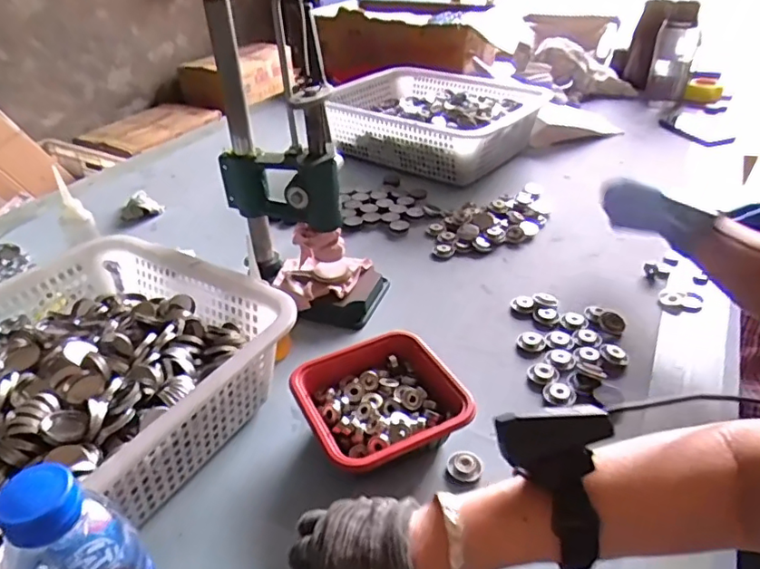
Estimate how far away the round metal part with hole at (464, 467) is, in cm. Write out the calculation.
Edge pixels: (446, 467), (483, 467)
Real span ≈ 3.7 cm
Span in the image = 483 − 446 = 37 px
Focal length ≈ 560 px
Depth = focal length × real span ÷ span in the image = 560 × 3.7 ÷ 37 = 56.0 cm
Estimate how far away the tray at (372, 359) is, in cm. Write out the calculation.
Edge pixels: (309, 427), (453, 373)
Real span ≈ 15.9 cm
Span in the image = √((453 − 309)² + (427 − 373)²) = 154 px
Depth = focal length × real span ÷ span in the image = 560 × 15.9 ÷ 154 = 57.8 cm
